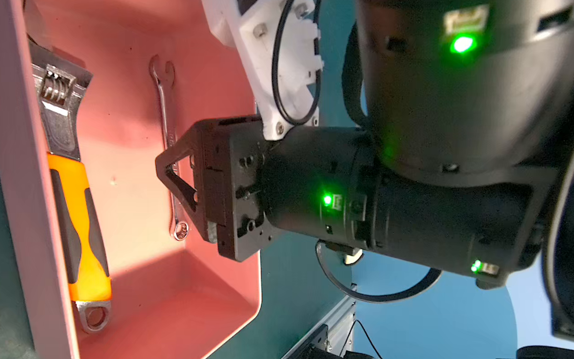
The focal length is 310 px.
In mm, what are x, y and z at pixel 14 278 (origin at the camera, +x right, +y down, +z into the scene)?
(-167, 57, 163)

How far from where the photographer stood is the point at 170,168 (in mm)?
197

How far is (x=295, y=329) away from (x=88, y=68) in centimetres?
46.7

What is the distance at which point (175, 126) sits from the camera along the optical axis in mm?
259

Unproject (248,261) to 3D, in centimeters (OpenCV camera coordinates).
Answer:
(-3.5, 6.6, 25.7)

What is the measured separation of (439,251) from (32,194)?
173 mm

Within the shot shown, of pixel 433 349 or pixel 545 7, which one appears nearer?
pixel 545 7

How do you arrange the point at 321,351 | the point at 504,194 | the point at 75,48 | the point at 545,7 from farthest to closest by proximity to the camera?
1. the point at 321,351
2. the point at 75,48
3. the point at 504,194
4. the point at 545,7

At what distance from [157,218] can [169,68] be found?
120 millimetres

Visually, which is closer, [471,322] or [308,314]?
[308,314]

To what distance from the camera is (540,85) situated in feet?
0.27

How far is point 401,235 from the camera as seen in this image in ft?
0.44

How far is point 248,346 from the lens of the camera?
1.297ft

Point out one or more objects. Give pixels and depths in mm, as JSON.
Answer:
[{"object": "slim silver wrench", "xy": [164, 118], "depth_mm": 249}, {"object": "orange handle", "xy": [76, 214], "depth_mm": 179}]

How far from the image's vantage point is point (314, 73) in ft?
0.55

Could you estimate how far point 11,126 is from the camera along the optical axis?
0.12 m

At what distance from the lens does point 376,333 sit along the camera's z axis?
796mm

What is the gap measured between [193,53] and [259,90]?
12.4 cm
